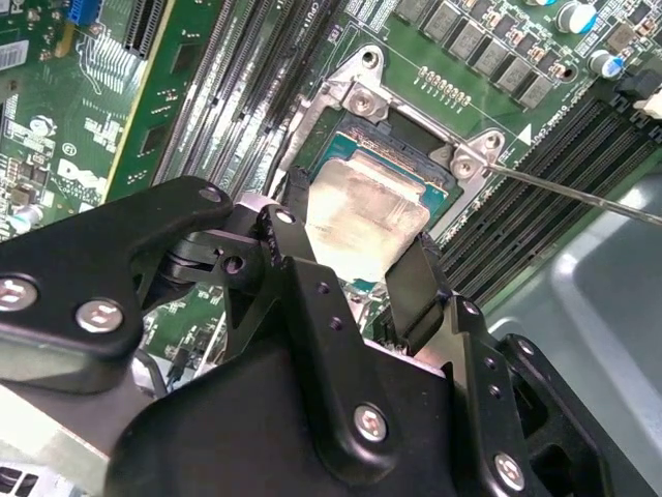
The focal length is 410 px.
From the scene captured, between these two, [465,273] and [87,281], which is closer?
[87,281]

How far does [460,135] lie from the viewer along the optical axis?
153 millimetres

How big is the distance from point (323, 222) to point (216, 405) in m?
0.091

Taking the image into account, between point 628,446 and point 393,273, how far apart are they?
92mm

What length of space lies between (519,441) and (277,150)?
0.122 m

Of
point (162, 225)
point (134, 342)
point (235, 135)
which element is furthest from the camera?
point (235, 135)

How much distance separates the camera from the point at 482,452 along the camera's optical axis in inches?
2.65

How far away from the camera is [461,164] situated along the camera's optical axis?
155 millimetres

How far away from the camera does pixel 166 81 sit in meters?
0.122

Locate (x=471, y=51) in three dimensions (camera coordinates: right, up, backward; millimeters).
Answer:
(47, 64, -134)

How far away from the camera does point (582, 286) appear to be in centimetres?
17.1

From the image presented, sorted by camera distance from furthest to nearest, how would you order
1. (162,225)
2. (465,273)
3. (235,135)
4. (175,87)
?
(465,273) > (235,135) > (175,87) > (162,225)

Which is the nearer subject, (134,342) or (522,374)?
(134,342)

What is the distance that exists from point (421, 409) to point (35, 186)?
17.5cm

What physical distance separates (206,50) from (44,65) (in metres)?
0.058

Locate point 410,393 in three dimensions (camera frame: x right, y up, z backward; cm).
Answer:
(1.6, -2.9, -8.1)

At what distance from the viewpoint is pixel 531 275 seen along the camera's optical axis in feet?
0.622

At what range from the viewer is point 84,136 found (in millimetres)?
156

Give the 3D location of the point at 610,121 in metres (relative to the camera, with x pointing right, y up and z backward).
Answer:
(0.102, 0.045, -0.147)

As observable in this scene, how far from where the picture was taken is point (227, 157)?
0.158 m

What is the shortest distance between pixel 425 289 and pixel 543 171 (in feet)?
0.244

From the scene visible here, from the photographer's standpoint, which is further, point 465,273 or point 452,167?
point 465,273

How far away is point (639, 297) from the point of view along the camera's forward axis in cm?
14.9
